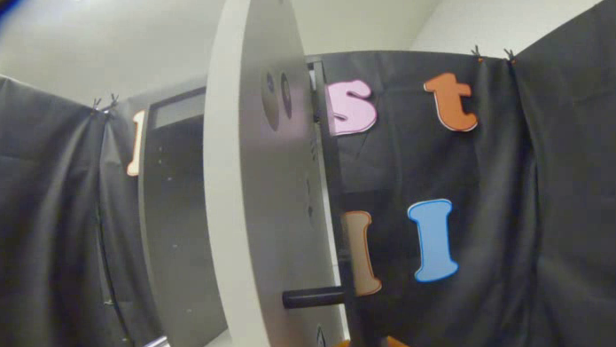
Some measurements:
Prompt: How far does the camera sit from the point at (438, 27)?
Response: Maybe 151.3 centimeters.

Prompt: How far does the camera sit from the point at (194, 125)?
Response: Maybe 72.4 centimeters.

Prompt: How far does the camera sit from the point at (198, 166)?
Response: Maybe 73.6 centimeters.

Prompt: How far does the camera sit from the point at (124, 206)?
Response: Maybe 89.4 centimeters.

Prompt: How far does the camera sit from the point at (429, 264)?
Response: Maybe 80.9 centimeters.

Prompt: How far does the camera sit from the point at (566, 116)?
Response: Maybe 65.3 centimeters.

